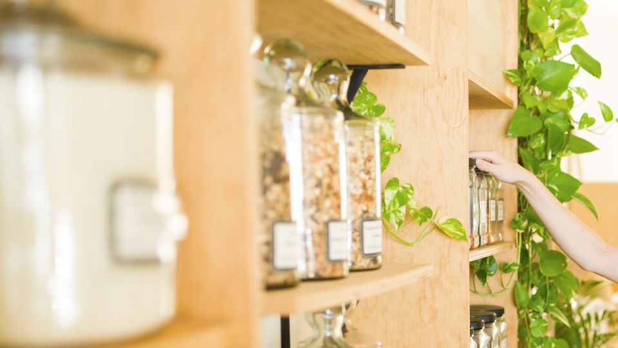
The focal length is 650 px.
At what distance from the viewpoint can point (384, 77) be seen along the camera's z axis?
1.55 m

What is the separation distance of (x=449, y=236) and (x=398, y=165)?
8.0 inches

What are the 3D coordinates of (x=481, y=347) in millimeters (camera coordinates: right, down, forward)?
(489, 491, 1843)

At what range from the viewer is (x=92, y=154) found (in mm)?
501

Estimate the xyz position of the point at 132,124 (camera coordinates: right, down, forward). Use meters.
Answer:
(-0.14, -0.04, 0.53)

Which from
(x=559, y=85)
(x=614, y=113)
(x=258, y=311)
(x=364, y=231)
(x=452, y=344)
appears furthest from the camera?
(x=614, y=113)

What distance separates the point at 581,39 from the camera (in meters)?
5.07

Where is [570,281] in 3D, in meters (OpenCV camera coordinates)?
(0.96, 0.39, 2.38)

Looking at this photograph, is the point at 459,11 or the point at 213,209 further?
the point at 459,11

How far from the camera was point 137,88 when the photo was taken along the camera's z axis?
0.53 meters

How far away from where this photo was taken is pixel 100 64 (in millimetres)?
508

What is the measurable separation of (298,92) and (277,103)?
3.9 inches

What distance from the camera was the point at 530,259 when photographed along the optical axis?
7.78ft

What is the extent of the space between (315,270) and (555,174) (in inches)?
62.8

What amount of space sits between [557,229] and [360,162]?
3.95 ft

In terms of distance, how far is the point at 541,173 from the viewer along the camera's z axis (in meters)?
2.36

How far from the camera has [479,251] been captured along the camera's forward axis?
1.73 m

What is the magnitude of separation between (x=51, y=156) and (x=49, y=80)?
6 centimetres

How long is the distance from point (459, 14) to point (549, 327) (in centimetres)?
193

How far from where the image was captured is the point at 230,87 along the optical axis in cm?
61

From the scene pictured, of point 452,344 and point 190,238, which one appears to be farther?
point 452,344

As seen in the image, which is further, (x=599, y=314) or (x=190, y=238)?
(x=599, y=314)

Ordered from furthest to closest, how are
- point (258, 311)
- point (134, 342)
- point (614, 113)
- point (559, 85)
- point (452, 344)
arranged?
point (614, 113) → point (559, 85) → point (452, 344) → point (258, 311) → point (134, 342)
